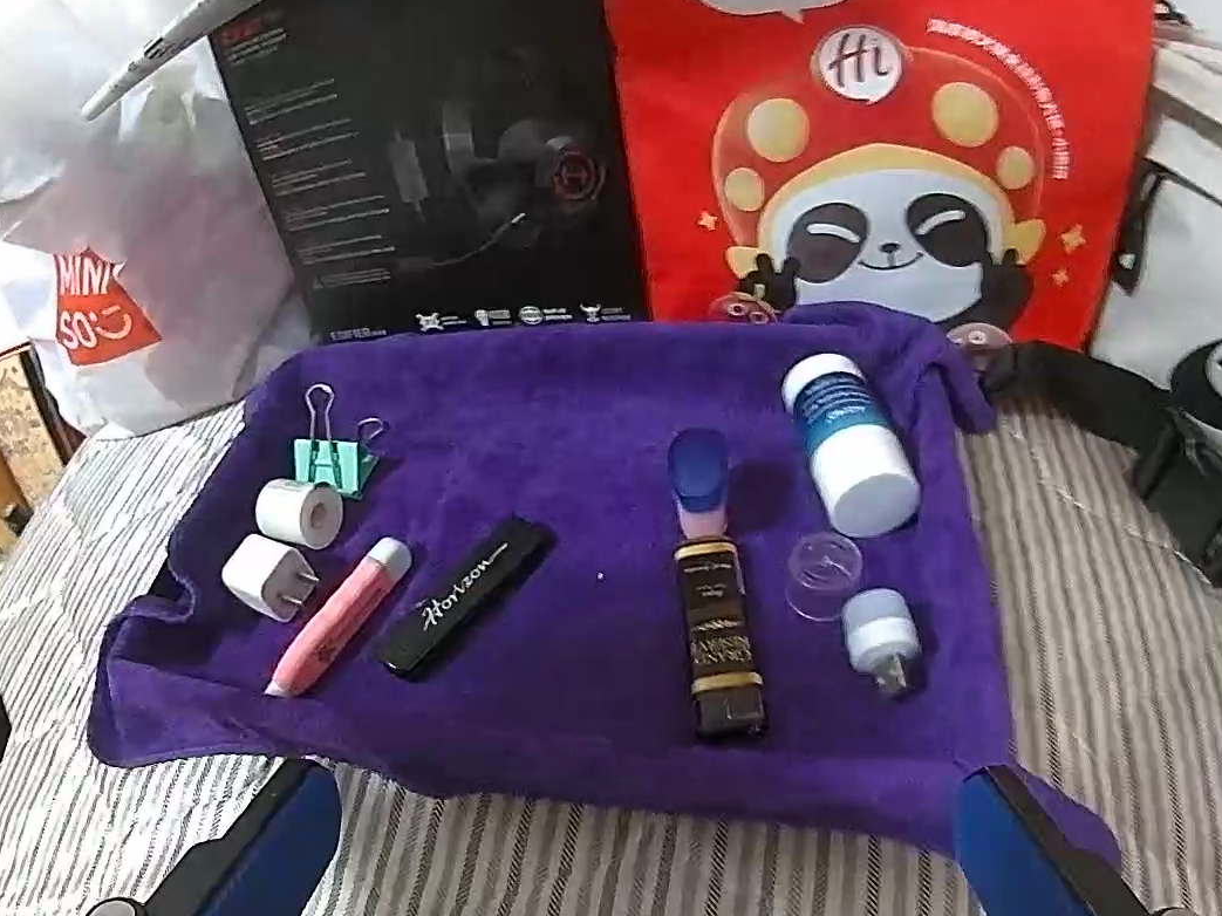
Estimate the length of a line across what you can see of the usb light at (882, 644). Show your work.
Real span ≈ 3.5 cm
Edges: (869, 593), (896, 695)
Span in pixels = √((896 − 869)² + (695 − 593)²) = 106 px
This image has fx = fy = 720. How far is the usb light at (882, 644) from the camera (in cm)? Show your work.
Depth = focal length × real span ÷ span in pixels = 720 × 3.5 ÷ 106 = 23.8 cm
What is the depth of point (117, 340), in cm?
31.8
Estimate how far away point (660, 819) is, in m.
0.218
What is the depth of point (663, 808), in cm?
21.0
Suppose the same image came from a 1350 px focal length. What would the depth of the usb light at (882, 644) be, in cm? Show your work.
Depth = focal length × real span ÷ span in pixels = 1350 × 3.5 ÷ 106 = 44.6 cm
